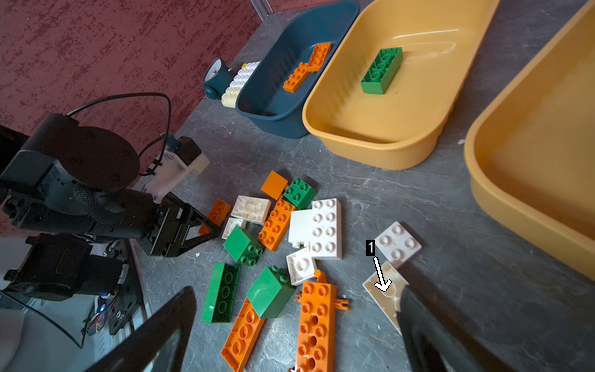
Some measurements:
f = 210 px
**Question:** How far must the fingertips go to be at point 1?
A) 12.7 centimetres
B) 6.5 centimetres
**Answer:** A) 12.7 centimetres

